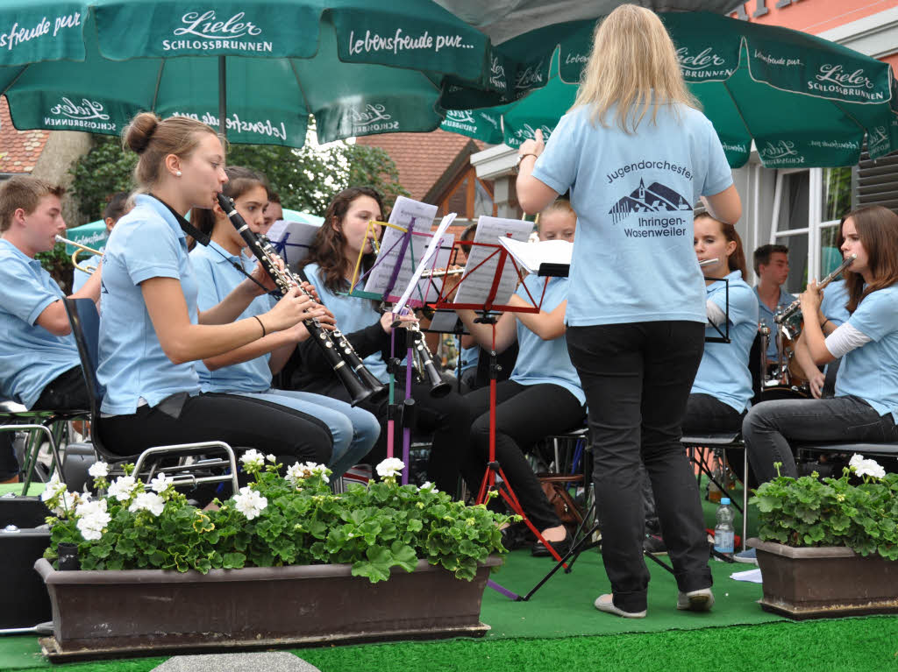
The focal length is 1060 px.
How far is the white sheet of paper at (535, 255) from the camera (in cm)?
363.7
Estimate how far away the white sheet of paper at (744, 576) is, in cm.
413.3
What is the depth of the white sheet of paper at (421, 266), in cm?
392.0
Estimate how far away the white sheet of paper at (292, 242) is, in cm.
502.7
